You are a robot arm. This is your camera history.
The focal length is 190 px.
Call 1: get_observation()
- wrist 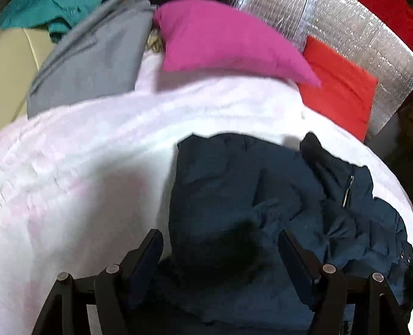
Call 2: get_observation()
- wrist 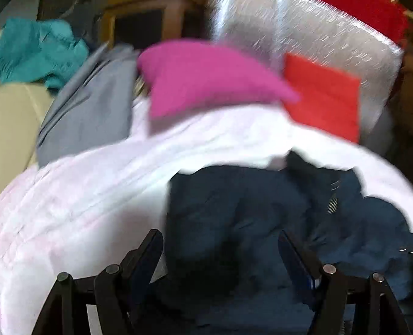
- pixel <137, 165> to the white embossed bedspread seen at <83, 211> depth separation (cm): 9
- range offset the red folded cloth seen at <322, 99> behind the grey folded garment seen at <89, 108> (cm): 21
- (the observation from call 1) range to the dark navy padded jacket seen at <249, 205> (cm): 16
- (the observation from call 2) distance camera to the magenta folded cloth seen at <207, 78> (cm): 36
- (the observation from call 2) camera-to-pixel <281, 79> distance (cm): 42
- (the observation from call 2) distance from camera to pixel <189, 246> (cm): 16
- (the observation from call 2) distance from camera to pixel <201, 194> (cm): 20
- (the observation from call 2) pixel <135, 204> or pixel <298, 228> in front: pixel <298, 228>
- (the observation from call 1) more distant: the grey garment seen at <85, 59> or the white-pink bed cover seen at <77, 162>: grey garment
